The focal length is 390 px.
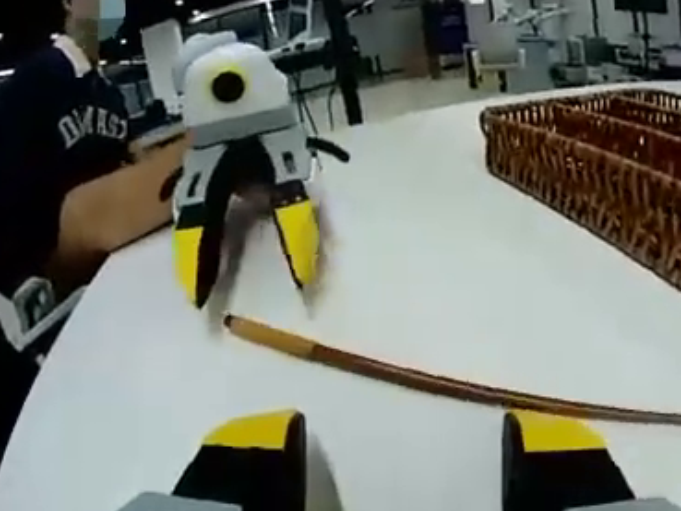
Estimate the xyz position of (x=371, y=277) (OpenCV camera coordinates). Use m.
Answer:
(0.018, 0.013, 0.221)

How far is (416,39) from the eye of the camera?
17.103ft

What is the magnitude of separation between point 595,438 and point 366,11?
6266mm

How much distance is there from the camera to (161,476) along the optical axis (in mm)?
130

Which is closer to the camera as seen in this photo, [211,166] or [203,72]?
[203,72]

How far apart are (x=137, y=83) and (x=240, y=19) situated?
191.8 cm

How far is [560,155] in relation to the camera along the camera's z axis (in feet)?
0.682

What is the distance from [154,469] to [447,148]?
39.1 centimetres

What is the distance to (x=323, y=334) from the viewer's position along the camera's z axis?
0.615 feet

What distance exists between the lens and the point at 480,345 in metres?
0.155

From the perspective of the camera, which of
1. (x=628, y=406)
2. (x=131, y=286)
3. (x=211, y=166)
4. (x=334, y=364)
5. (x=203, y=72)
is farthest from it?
(x=131, y=286)

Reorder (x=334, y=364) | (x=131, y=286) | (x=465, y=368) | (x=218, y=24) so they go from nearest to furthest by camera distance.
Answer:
(x=465, y=368)
(x=334, y=364)
(x=131, y=286)
(x=218, y=24)

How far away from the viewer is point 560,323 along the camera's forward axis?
0.150m

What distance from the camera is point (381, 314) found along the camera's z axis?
0.625ft

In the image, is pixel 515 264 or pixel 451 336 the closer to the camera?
pixel 451 336

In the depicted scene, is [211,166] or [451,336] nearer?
[451,336]

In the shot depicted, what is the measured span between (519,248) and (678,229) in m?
0.094

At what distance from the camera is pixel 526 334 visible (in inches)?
5.96

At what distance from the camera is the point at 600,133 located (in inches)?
10.06

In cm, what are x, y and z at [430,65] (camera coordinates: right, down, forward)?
(129.9, -288.8, 528.3)

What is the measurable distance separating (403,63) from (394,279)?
598.0 centimetres

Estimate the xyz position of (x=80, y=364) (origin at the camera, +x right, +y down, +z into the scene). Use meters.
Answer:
(-0.176, 0.072, 0.210)

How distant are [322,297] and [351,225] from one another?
0.085m
